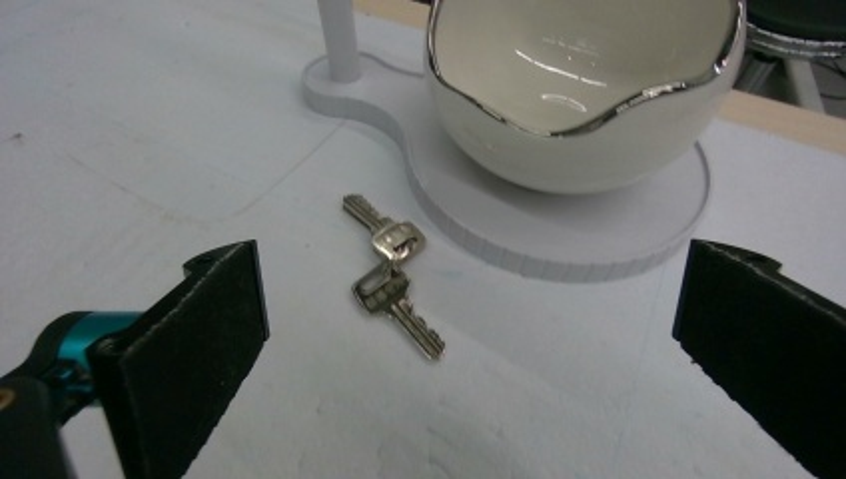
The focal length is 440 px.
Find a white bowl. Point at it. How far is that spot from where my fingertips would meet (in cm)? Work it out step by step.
Where the fingertips would meet: pixel (456, 264), depth ≈ 11.2 cm
White bowl: pixel (577, 80), depth ≈ 24.7 cm
Ahead = object depth - fingertip depth = 24.7 - 11.2 = 13.5 cm
Right of the fingertips ≈ 8.0 cm
Down from the fingertips ≈ -9.7 cm
Total distance = √(ahead² + right² + down²) = √(13.5² + 8.0² + (-9.7)²) = 18.4 cm
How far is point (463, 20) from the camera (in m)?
0.22
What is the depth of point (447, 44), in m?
0.21
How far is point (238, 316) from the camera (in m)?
0.08
